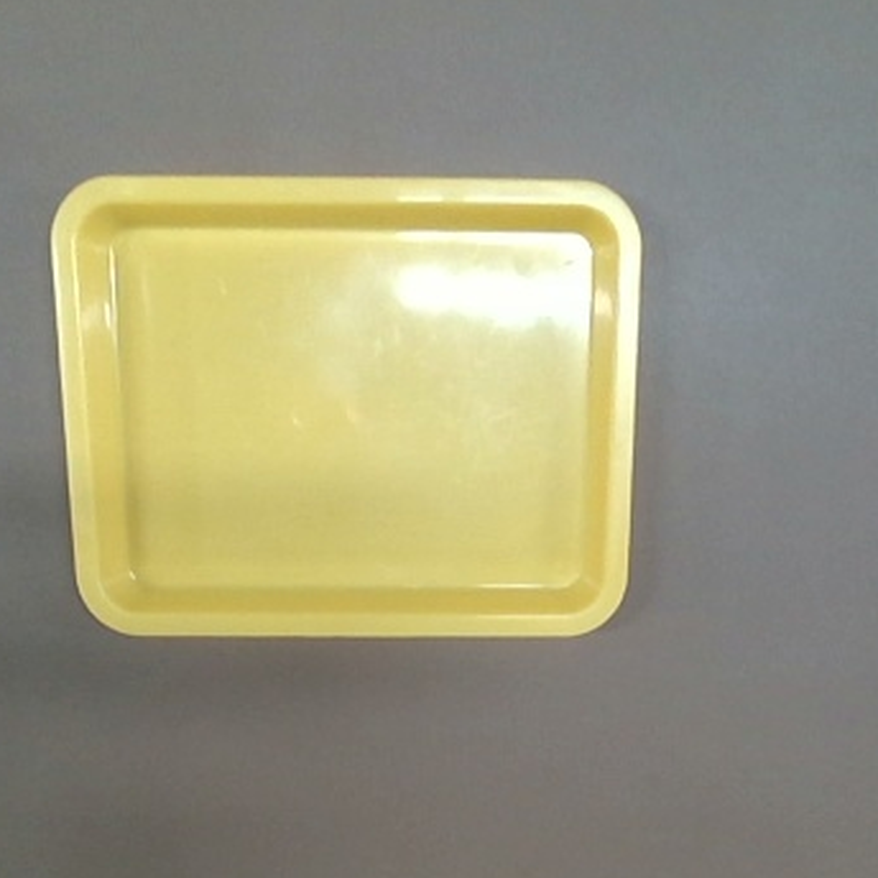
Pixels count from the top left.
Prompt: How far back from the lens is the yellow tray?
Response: ~60.1 cm

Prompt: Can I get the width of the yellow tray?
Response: ~33.1 cm

